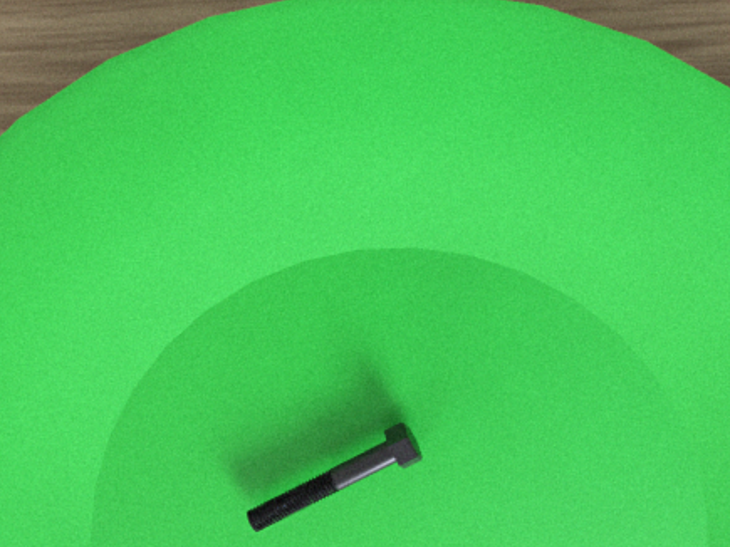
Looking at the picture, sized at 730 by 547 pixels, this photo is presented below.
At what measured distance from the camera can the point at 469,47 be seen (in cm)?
20.2

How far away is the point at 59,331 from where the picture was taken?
0.227 meters

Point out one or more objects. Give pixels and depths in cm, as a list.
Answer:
- bolt (339, 477): 22.8 cm
- plate (336, 284): 22.8 cm

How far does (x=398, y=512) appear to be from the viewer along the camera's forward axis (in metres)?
0.236

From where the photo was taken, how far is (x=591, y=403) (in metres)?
0.229

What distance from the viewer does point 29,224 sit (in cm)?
21.6

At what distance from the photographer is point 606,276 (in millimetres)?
222

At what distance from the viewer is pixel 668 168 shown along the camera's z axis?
208mm
